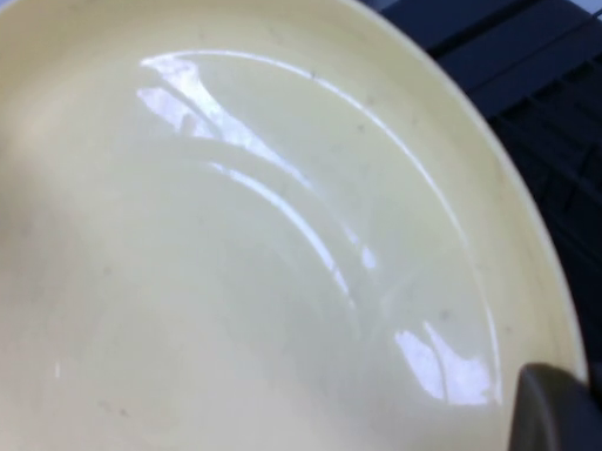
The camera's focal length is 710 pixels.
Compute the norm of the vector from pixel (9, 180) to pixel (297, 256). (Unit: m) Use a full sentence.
The segment joining pixel (9, 180) and pixel (297, 256) has a length of 0.081 m.

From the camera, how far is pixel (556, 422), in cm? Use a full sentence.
In this image, the depth of pixel (556, 422) is roughly 9.6 cm.

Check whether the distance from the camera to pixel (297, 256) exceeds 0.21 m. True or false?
false

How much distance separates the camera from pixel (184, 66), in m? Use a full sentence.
Seen from the camera, pixel (184, 66) lies at a depth of 0.172 m.

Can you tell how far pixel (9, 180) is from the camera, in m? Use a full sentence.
The z-distance from the camera to pixel (9, 180) is 0.187 m.

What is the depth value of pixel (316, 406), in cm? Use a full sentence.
In camera coordinates, pixel (316, 406) has a depth of 16.0 cm.

